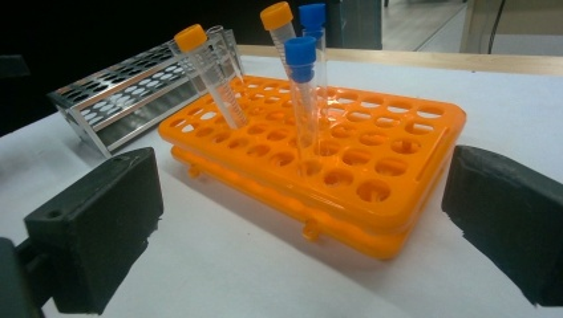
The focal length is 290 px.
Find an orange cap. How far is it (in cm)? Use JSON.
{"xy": [190, 37], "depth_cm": 19.9}
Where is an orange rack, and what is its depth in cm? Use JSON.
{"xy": [355, 191], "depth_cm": 16.2}
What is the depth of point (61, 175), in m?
0.347
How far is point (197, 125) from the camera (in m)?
0.272
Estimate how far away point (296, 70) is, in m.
0.149
